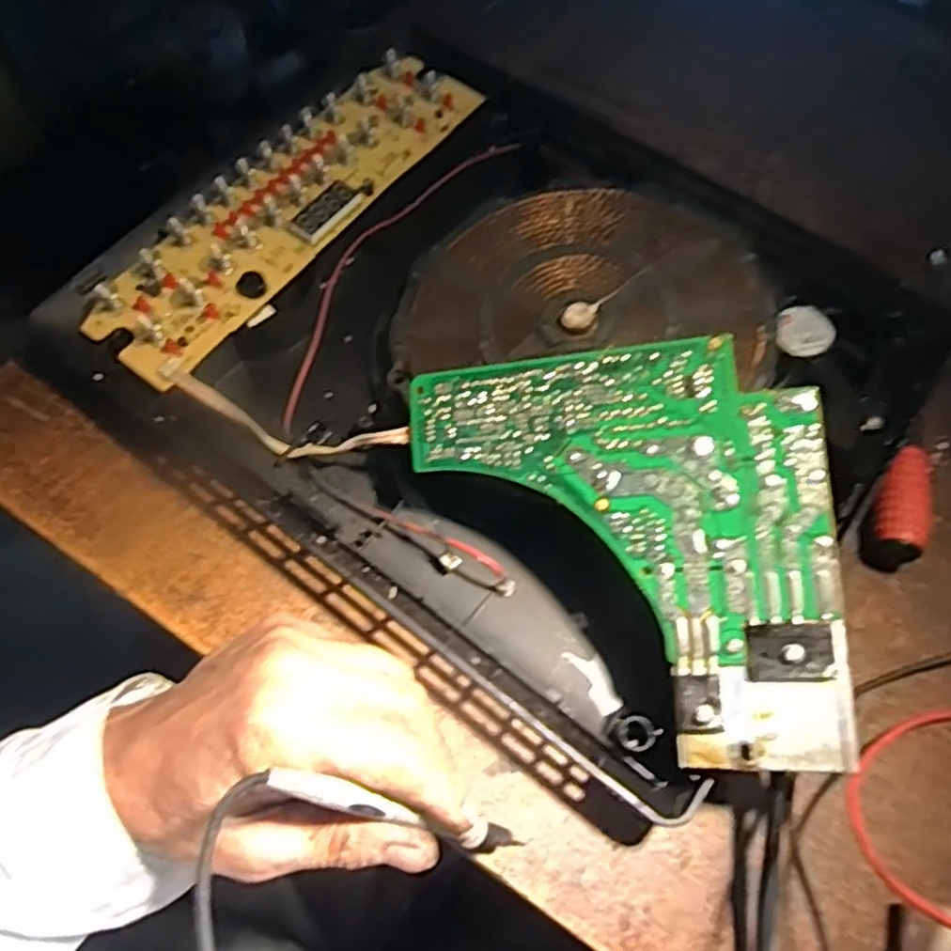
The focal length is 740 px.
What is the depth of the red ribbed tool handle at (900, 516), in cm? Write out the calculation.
Edge pixels: (925, 448), (876, 570)
Actual span ≈ 6.3 cm
Apparent span = sqrt((925 - 876)^2 + (570 - 448)^2) = 131 px
Depth = focal length * actual span / apparent span = 740 * 6.3 / 131 = 35.6 cm
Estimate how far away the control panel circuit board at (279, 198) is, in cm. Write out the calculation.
Edge pixels: (118, 359), (448, 76)
Actual span ≈ 24.0 cm
Apparent span = sqrt((448 - 118)^2 + (359 - 76)^2) = 435 px
Depth = focal length * actual span / apparent span = 740 * 24.0 / 435 = 40.8 cm
